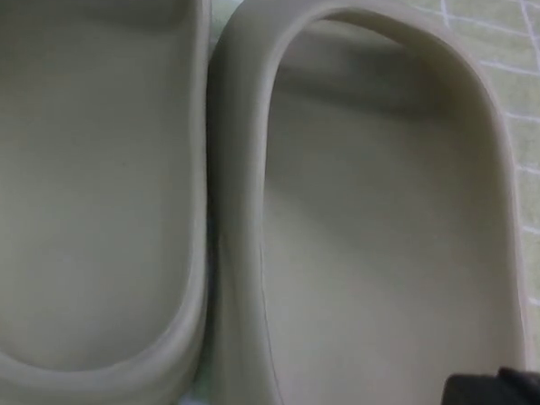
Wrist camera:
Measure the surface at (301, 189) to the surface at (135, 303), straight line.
3 inches
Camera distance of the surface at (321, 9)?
10 inches
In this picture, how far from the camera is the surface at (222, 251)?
10 inches
